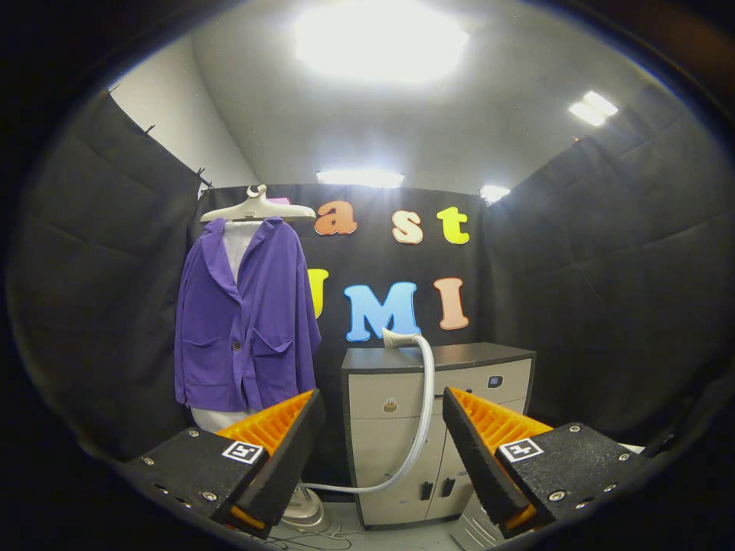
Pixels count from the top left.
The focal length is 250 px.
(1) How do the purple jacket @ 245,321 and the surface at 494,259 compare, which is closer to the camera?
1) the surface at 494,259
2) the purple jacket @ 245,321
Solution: 2)
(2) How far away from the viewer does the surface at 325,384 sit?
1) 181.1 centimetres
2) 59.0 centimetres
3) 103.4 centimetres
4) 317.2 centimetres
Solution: 3)
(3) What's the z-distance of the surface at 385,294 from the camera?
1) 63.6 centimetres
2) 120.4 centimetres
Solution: 2)
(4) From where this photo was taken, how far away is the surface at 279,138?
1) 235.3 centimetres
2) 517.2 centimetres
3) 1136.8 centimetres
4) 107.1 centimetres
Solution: 1)
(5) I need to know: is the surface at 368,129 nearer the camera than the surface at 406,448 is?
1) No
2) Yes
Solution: 1)
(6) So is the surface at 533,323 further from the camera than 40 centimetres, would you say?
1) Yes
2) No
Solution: 1)
